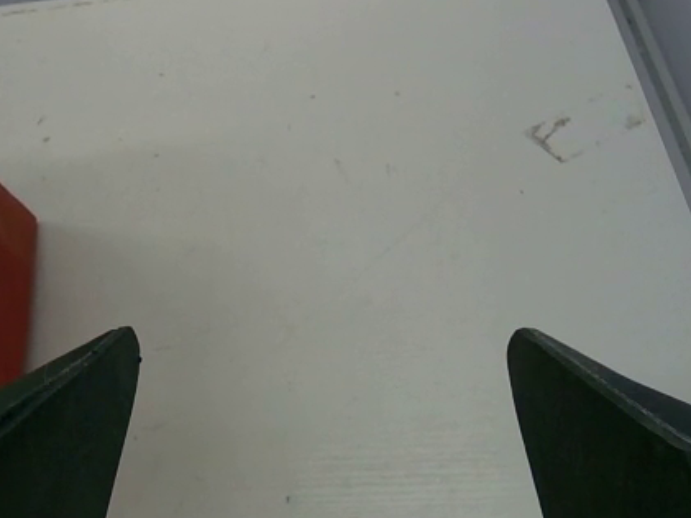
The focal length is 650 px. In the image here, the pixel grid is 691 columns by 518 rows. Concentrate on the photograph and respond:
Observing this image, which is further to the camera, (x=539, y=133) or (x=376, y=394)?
(x=539, y=133)

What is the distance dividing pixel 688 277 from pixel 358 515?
0.285 m

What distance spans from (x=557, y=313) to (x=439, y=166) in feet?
0.508

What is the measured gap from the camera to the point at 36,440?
9.6 centimetres

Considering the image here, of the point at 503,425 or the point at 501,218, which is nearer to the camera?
the point at 503,425

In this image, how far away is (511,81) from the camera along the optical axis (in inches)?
22.62

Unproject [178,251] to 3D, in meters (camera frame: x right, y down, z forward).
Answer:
(-0.132, -0.006, 0.507)

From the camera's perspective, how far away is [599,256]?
0.477 meters

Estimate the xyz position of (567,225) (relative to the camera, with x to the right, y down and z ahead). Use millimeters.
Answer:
(167, -25, 493)

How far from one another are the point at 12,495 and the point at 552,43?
0.605 metres

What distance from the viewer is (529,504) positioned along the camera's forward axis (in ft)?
1.285

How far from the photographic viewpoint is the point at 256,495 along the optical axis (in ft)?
1.328

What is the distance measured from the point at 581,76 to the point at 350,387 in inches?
13.69

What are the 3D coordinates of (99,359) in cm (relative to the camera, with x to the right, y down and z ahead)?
(-4.7, 1.9, 12.2)

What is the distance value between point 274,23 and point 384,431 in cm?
42.0

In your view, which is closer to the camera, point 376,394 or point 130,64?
point 376,394

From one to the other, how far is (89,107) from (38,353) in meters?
0.250

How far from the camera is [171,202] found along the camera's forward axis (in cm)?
53.2

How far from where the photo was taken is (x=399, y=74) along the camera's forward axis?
589mm

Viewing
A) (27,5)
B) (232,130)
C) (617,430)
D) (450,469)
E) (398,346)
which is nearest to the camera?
(617,430)

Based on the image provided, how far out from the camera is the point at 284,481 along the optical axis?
408 mm

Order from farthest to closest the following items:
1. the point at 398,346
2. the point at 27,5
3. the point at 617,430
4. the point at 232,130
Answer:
1. the point at 27,5
2. the point at 232,130
3. the point at 398,346
4. the point at 617,430

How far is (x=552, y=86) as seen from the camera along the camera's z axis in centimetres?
56.7
